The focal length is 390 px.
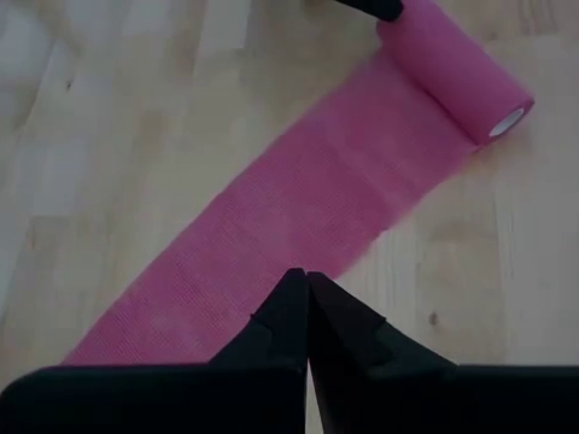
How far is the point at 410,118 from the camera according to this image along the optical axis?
26.1 cm

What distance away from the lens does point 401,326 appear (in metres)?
0.219

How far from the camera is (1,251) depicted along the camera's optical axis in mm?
314

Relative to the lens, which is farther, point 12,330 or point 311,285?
point 12,330

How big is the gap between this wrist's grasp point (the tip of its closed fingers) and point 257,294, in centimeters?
14.2

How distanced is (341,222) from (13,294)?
26.0 cm

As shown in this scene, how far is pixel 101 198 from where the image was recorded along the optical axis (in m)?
0.306

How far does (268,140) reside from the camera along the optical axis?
0.931ft

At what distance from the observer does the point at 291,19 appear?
0.319 metres

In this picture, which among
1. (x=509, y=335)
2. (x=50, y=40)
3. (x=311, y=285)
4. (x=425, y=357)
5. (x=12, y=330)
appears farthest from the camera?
(x=50, y=40)

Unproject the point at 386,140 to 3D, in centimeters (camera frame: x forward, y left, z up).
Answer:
(26.0, -6.3, 5.0)

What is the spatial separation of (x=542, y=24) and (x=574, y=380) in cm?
29.8

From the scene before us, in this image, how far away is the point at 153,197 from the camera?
293mm

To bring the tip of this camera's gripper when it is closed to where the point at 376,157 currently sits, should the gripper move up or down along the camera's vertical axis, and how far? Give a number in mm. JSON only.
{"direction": "up", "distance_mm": 58}

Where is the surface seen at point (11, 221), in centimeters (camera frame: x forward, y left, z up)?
(32.2, 23.9, -0.4)

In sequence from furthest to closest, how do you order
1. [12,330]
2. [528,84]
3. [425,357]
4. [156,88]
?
1. [156,88]
2. [12,330]
3. [528,84]
4. [425,357]

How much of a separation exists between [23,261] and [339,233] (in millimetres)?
254

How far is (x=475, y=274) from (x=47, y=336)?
0.945ft

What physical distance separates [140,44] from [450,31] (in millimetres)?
268

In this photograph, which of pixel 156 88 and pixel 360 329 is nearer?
pixel 360 329

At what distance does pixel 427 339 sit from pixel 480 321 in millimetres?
29

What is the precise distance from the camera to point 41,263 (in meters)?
0.298

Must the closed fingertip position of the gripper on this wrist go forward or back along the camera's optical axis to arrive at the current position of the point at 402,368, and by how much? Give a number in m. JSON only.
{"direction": "back", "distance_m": 0.051}

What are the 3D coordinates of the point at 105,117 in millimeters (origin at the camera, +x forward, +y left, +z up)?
(336, 162, 87)

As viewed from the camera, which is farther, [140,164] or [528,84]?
[140,164]

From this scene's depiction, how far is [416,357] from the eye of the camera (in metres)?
0.062

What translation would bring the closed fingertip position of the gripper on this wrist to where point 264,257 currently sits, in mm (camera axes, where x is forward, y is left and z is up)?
(144, 21, -7)
